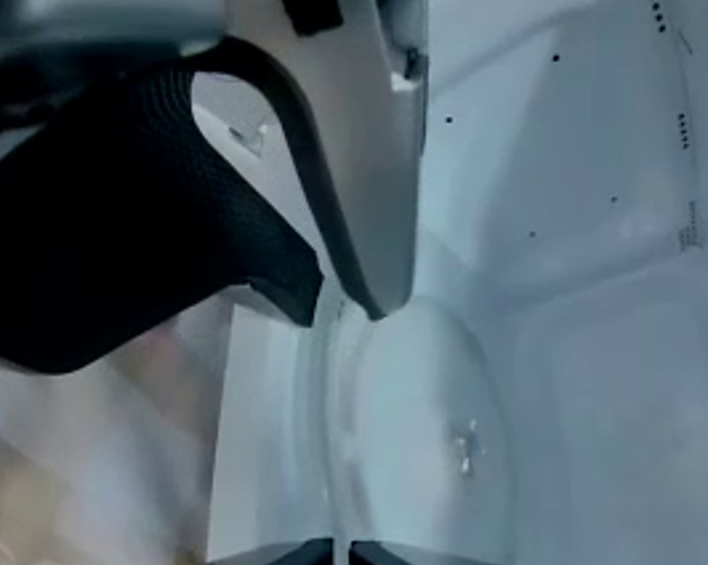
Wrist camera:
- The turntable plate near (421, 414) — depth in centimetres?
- 19.8 centimetres.
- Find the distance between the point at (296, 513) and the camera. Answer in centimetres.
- 11.8 centimetres.
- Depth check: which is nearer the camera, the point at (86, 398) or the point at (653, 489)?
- The point at (86, 398).
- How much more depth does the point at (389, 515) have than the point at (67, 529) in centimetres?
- 5.9 centimetres.
